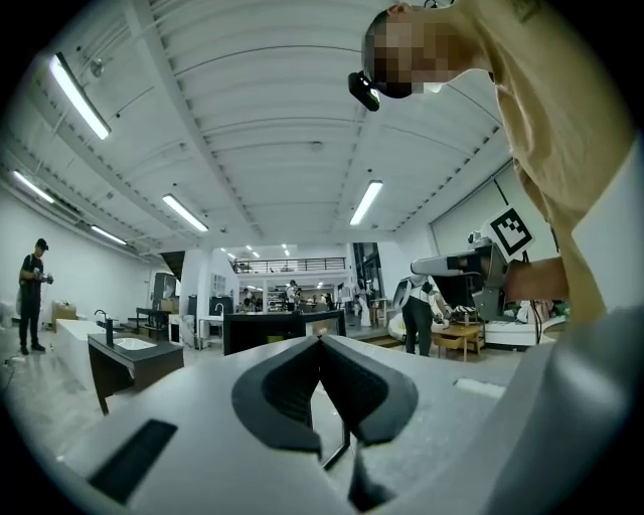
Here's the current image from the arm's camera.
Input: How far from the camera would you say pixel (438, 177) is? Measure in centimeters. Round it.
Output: The camera is 220 cm from pixel (438, 177).
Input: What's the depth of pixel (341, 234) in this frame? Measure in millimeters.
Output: 4302 mm or so.
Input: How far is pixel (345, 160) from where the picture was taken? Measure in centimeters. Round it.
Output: Roughly 196 cm from the viewpoint.
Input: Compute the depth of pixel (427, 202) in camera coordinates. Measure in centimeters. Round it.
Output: 298 cm or so.
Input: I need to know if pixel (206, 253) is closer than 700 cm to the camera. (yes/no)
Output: yes
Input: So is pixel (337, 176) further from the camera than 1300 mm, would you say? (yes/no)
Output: yes
